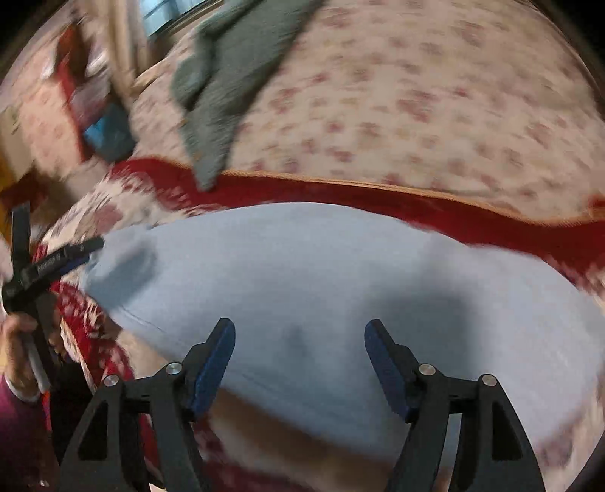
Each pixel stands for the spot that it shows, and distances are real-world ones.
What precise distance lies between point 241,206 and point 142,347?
331mm

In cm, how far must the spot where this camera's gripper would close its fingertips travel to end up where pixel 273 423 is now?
10.2

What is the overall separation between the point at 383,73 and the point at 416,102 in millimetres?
76

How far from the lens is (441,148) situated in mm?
289

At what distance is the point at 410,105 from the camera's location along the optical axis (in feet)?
0.949

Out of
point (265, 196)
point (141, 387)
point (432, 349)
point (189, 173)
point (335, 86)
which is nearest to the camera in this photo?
point (141, 387)

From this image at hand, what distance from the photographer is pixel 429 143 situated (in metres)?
0.296

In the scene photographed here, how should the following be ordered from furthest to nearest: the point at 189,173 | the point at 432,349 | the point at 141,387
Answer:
the point at 189,173 → the point at 432,349 → the point at 141,387

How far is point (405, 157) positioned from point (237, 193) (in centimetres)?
33.3

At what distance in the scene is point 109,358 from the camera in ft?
0.704

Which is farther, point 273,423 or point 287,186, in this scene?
point 287,186

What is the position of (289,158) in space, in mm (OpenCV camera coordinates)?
(-17, -192, 406)

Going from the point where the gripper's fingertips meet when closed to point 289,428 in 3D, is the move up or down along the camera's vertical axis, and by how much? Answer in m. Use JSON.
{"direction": "down", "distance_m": 0.097}

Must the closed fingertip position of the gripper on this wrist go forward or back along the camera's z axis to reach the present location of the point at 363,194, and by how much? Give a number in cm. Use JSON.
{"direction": "forward", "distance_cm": 23.7}

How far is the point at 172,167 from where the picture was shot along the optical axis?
20.68 inches

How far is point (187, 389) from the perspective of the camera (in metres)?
0.066

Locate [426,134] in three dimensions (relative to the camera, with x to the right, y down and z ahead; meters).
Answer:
(0.205, -0.203, 0.294)

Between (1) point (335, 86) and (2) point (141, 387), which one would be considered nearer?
(2) point (141, 387)

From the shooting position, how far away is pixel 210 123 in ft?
1.348

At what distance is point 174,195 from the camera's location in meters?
0.511

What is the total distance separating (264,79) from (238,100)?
73 mm

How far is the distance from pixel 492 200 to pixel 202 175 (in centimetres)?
58.2

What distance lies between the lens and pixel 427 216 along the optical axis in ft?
1.050

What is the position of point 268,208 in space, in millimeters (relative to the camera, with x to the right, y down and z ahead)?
(-37, -64, 280)

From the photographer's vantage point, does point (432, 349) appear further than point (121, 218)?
No

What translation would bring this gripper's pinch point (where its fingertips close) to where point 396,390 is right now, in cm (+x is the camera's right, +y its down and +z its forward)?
(3.6, 1.2, -5.7)

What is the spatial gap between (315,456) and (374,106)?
1.522 ft
